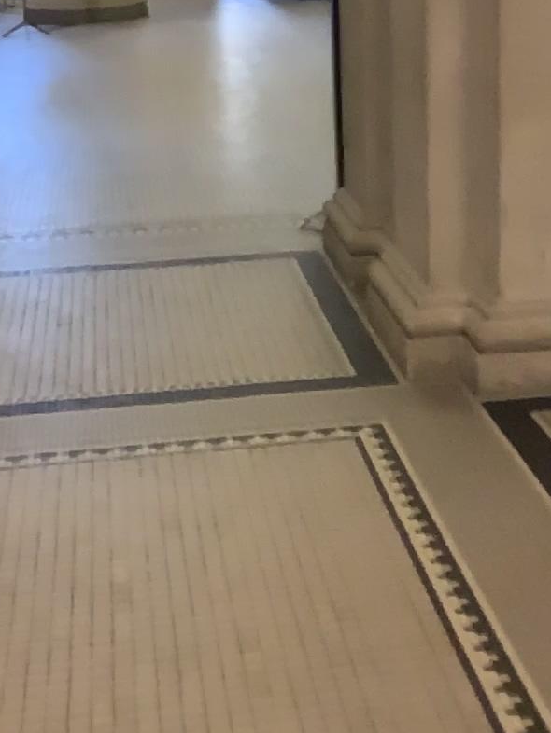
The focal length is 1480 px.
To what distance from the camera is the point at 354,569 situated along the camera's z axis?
136 inches

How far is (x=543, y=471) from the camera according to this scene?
3971 millimetres

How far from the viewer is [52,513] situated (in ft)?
12.5

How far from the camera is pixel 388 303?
4897mm

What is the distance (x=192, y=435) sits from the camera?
4280 millimetres

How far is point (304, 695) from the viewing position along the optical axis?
2955mm

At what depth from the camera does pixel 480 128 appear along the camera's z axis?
4360 millimetres

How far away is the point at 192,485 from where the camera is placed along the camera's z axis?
395cm

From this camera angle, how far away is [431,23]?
14.8 ft
